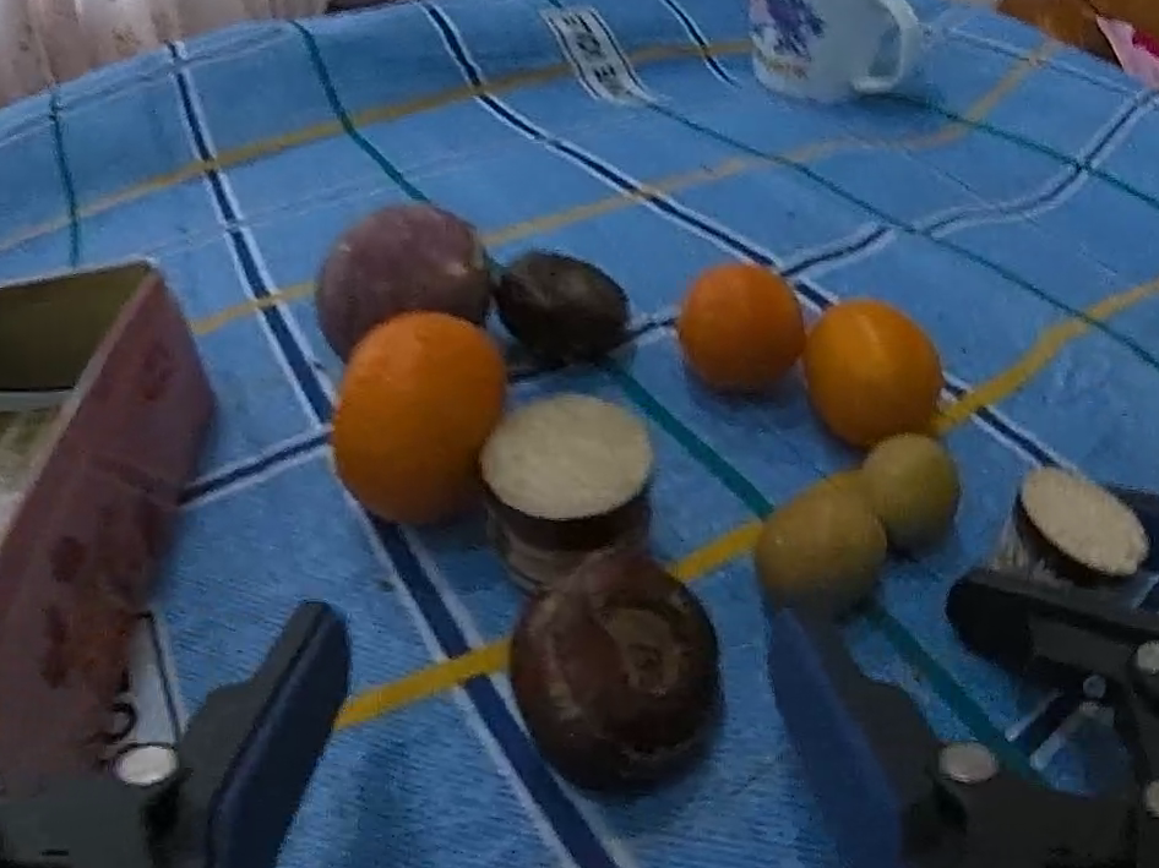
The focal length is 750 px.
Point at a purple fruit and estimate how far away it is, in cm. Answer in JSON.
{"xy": [411, 256], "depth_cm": 18.4}
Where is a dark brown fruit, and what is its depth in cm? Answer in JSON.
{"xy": [615, 659], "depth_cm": 11.5}
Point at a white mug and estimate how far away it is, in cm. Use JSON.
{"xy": [826, 7], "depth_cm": 35.6}
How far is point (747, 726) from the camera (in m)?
0.128
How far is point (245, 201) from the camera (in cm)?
31.4
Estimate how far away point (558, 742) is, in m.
0.109
